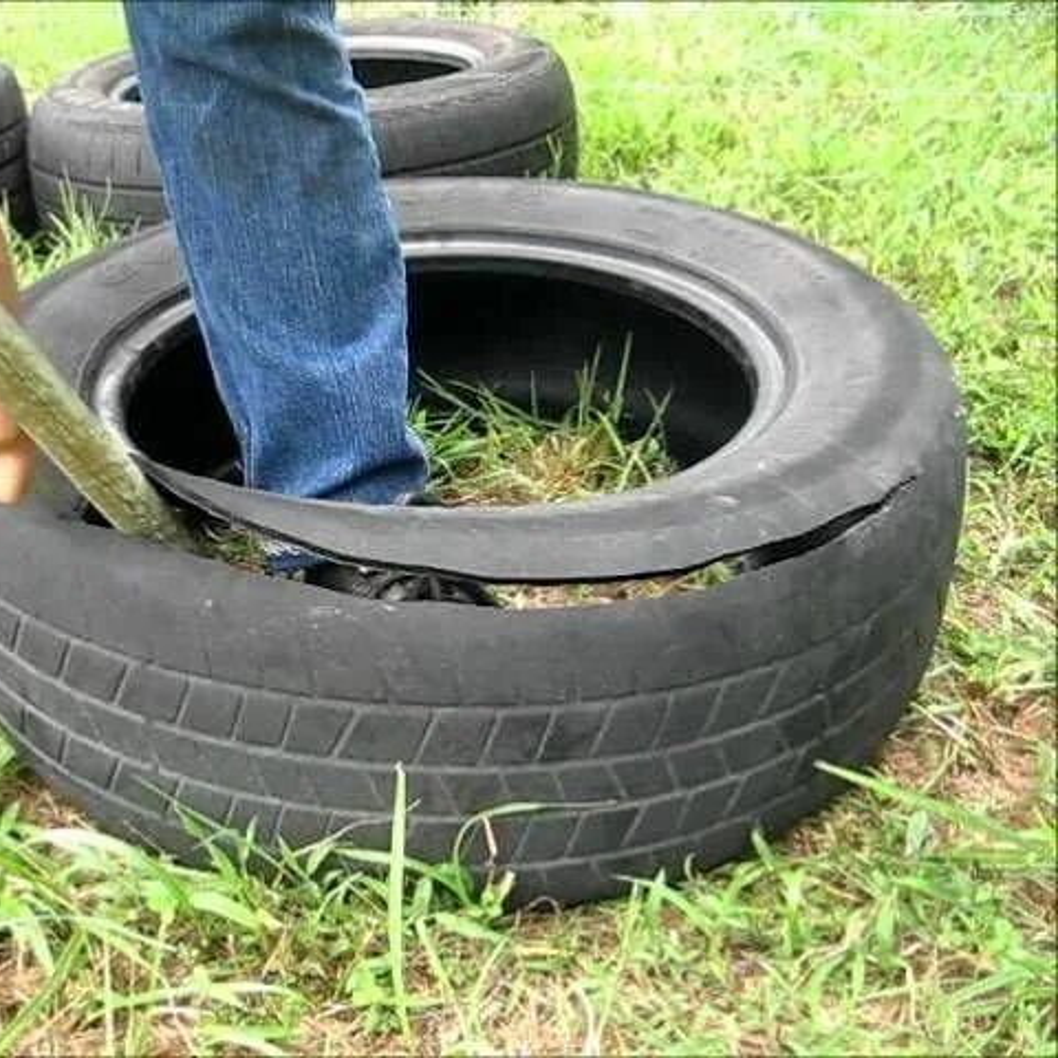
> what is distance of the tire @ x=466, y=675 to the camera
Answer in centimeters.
129.6 cm
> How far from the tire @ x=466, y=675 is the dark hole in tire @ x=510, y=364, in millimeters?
515 mm
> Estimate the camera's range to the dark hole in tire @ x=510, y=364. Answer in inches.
69.8 in
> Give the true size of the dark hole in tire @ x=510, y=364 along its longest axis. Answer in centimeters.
43.6 cm
